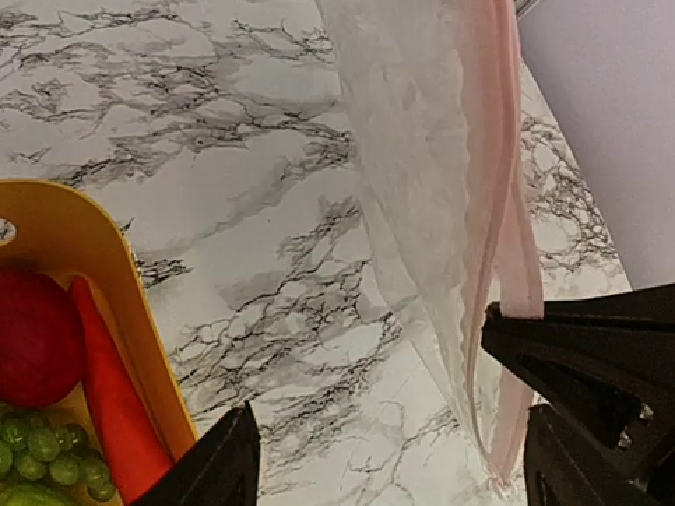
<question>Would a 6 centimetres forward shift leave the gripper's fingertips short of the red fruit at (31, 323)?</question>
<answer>yes</answer>
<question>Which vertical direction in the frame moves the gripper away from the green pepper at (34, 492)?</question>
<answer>up</answer>
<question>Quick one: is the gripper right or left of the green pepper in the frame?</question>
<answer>right</answer>
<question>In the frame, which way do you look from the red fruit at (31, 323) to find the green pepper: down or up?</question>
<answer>down</answer>
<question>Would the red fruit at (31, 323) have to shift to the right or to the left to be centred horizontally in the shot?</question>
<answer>right</answer>
